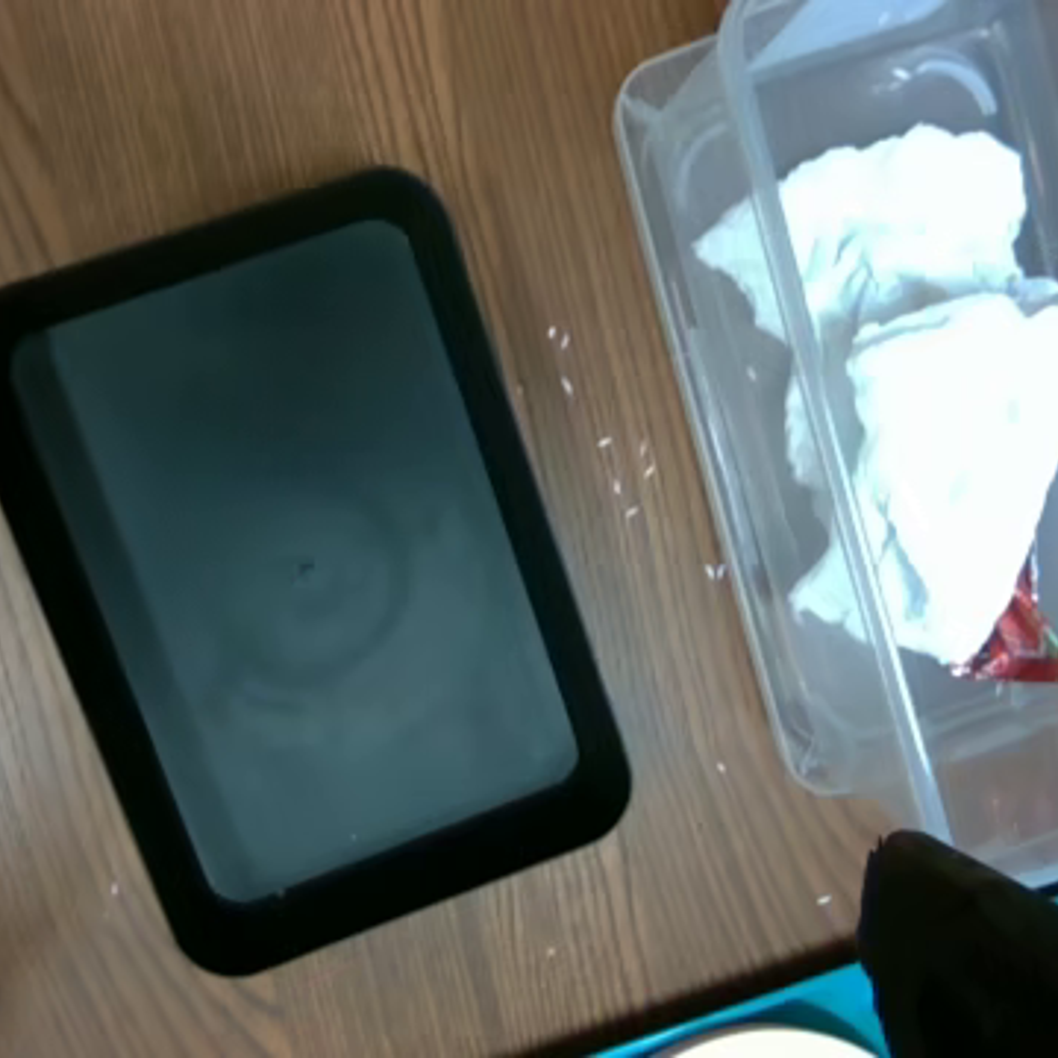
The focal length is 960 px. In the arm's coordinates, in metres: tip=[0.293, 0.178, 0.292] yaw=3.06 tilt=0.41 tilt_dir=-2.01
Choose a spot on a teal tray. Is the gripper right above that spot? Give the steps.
Teal tray: pixel (824, 1003)
Spot straight below the gripper: (298, 558)
Gap right in the image ≈ 0.238 m
Gap up in the image ≈ -0.203 m
Image right, in the arm's axes = (cos(yaw), sin(yaw)) = (cos(3.06), sin(3.06)) = (-0.997, 0.082)
Image up, in the arm's axes = (-sin(yaw), cos(yaw)) = (-0.082, -0.997)
Move = gap right × image right + gap up × image up = 0.238 × (-0.997, 0.082) + (-0.203) × (-0.082, -0.997) = (-0.221, 0.222) m
New position = tip + move = (0.293, 0.178) + (-0.221, 0.222) = (0.072, 0.400) m
Length of the move = √((-0.221)² + 0.222²) = 0.313 m
Lined up (within 0.02 m)? 0.313 ≥ 0.02, so no
